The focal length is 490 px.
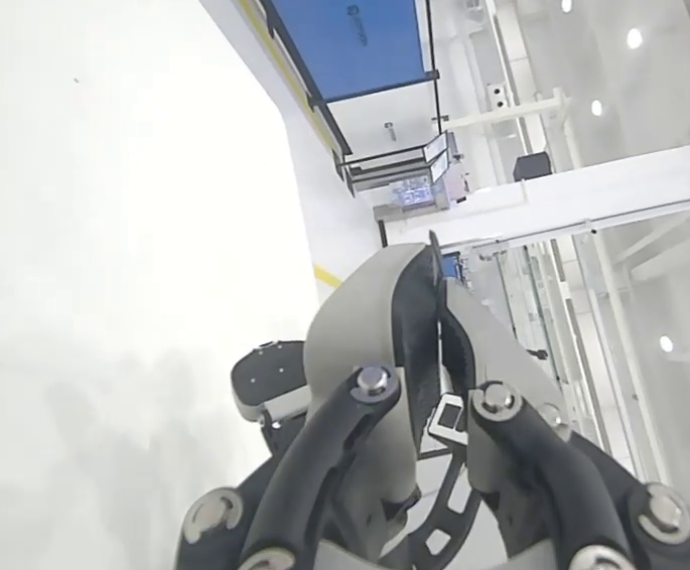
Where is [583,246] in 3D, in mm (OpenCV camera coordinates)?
(2682, -438, 4752)

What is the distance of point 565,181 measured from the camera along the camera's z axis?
276.6 centimetres

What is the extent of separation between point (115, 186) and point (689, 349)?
4.43m

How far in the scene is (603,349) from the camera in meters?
4.62

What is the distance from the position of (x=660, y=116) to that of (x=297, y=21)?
2779 mm

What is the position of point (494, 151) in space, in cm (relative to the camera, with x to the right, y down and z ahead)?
(166.1, -149.7, 487.0)

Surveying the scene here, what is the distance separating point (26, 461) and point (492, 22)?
18.633 ft

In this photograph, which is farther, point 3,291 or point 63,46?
point 63,46

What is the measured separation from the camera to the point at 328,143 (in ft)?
12.89

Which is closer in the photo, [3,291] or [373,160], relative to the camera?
[3,291]

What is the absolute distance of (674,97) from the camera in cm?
297.6

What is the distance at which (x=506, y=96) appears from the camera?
15.864ft

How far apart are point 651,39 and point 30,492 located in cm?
429.6

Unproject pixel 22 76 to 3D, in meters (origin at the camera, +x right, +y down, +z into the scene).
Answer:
(-0.172, -0.114, 0.280)

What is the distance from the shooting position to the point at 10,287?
0.25 metres

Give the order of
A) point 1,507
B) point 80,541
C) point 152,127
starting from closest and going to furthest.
point 1,507 < point 80,541 < point 152,127

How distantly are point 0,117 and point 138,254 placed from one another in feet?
0.36

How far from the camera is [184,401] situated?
36.2cm

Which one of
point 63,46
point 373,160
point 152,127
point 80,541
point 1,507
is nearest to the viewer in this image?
point 1,507

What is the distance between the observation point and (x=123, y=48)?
0.38 metres

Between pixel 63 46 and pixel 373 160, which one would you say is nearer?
pixel 63 46

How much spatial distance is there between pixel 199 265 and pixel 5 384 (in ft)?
0.66

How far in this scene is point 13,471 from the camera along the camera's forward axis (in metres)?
0.23
